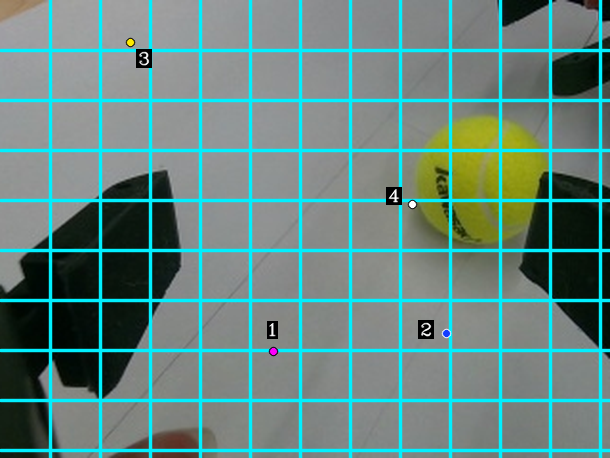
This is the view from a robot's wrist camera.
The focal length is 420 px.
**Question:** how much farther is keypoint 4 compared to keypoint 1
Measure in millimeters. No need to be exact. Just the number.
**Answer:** 51

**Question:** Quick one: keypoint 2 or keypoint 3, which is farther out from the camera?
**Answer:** keypoint 3

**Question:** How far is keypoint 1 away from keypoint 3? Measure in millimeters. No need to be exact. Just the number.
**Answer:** 269

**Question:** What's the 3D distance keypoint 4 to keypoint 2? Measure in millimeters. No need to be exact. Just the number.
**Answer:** 81

